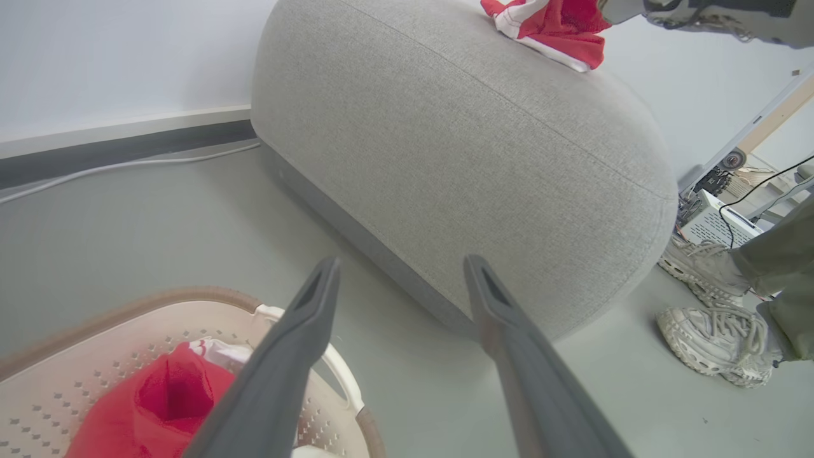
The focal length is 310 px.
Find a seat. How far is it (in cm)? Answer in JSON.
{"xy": [458, 159], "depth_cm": 31.5}
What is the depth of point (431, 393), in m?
0.425
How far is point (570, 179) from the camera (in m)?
0.279
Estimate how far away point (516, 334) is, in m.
0.071
